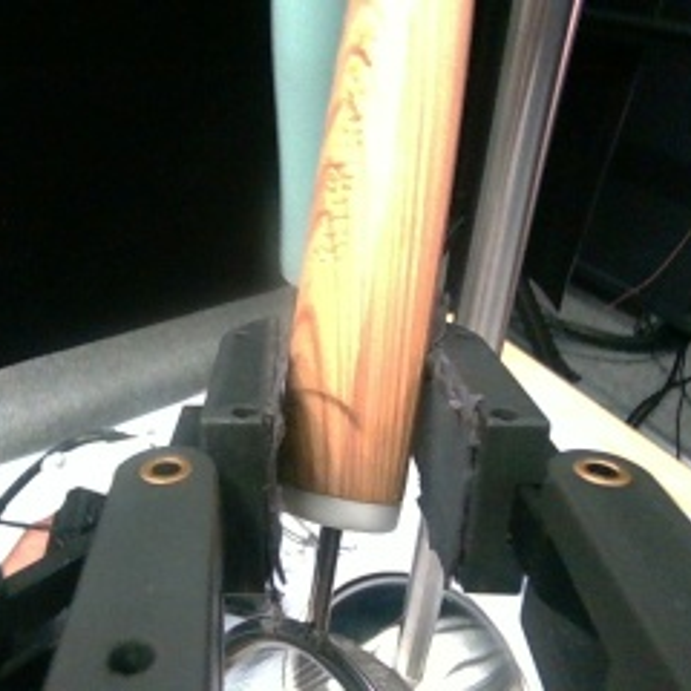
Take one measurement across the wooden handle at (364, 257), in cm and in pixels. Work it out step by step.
True span ~ 2.0 cm
Opposite edges: (308, 249), (436, 269)
Apparent span = sqrt((436 - 308)**2 + (269 - 249)**2) = 130 px
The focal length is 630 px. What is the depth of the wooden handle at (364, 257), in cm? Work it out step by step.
Distance = focal length * true span / apparent span = 630 * 2.0 / 130 = 9.7 cm
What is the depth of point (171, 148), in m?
1.234
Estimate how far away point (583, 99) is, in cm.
128.1
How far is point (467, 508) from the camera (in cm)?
7.9
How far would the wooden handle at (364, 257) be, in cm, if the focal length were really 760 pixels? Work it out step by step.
Distance = focal length * true span / apparent span = 760 * 2.0 / 130 = 11.7 cm
